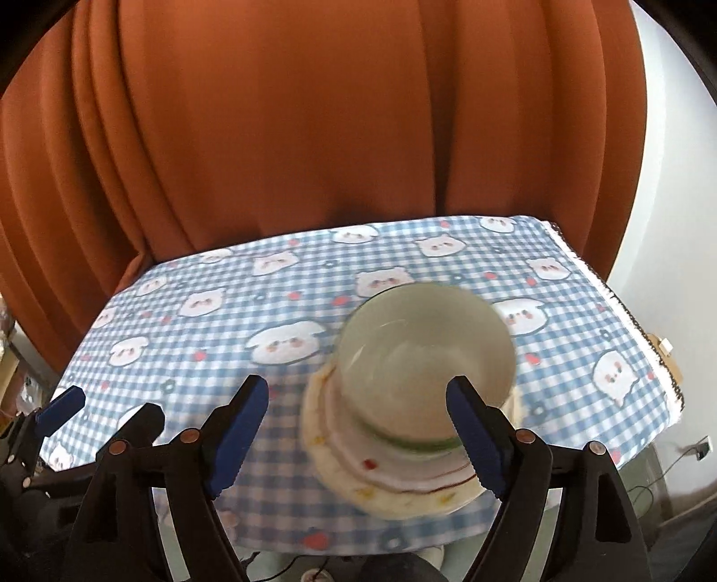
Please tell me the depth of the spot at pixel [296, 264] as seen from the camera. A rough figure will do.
around 53 cm
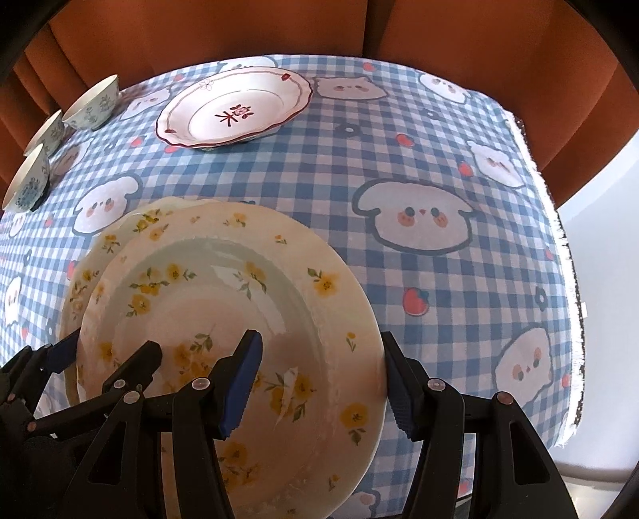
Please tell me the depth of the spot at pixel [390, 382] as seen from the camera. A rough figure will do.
around 9 cm
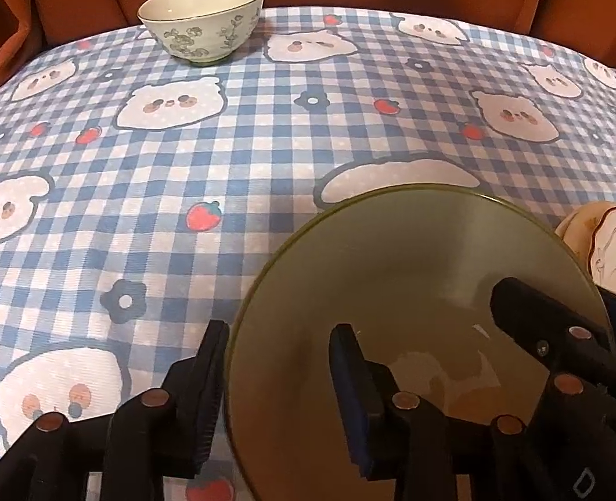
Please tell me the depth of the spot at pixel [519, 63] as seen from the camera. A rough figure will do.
around 38 cm
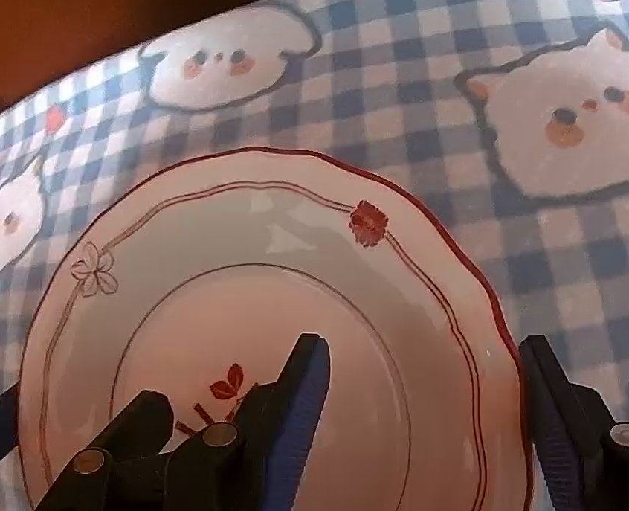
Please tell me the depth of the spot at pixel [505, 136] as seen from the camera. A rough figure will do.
around 16 cm
